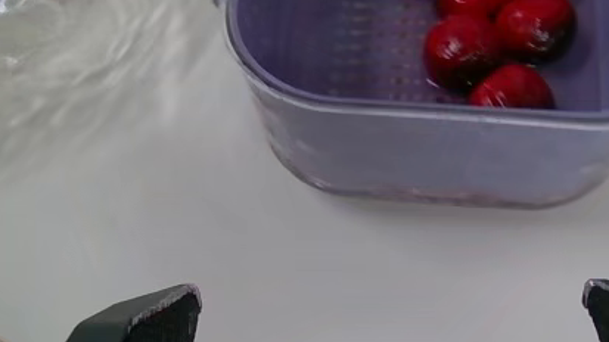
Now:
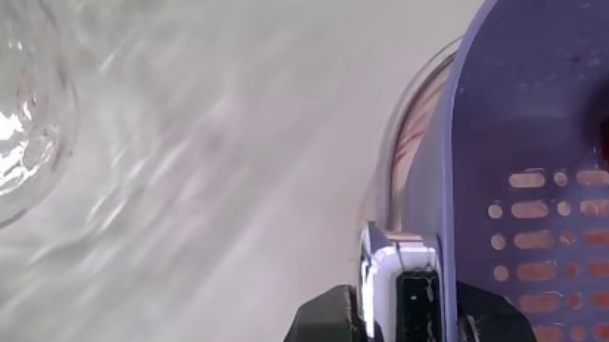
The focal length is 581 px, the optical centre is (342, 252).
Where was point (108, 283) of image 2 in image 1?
[124, 88]
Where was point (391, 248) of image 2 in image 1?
moved
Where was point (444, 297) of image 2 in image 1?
moved
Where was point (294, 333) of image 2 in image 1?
on the gripper
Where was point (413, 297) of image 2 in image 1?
moved
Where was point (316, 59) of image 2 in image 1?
out of view
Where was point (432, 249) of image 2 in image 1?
moved
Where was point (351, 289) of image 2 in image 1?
on the gripper
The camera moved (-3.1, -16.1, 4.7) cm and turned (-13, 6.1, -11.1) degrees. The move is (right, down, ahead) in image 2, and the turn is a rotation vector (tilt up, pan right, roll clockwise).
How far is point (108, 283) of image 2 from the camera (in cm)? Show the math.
Match in image 1: (124, 88)
Lens distortion: small
With the camera's turn undone = (124, 88) rotated by (13, -6.1, 11.1) degrees = (78, -133)
Parallax in y = -133 - 283 = -416 px
Pixels from centre = -133 - 252 = -385 px
Depth = (focal length * move down - pixels from centre * move ahead) / parallax = (581 * (-16.1) - (-385) * 4.7) / (-416) = (-9354.1 - (-1809.5)) / (-416) = -7544.6 / (-416) = 18.1 cm
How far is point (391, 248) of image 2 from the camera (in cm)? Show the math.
Match in image 1: it moved, so can't triangulate
Depth by eye: about 7.6 cm
